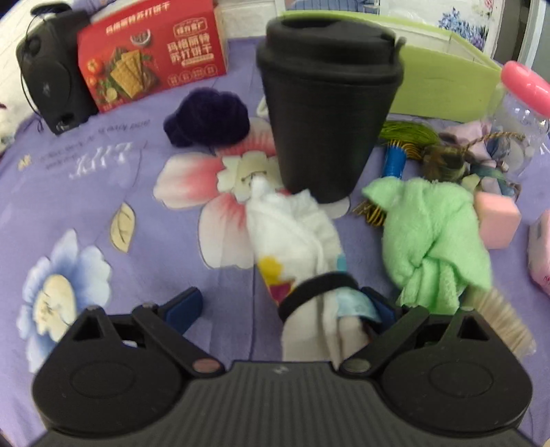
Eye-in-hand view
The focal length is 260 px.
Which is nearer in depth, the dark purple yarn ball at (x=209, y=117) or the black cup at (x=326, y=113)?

black cup

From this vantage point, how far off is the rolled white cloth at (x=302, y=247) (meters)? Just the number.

0.125

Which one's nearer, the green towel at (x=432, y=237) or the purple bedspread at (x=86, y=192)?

green towel

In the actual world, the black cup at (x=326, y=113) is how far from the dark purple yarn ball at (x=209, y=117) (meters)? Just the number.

0.120

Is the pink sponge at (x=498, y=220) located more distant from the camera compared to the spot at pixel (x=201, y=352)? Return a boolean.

True

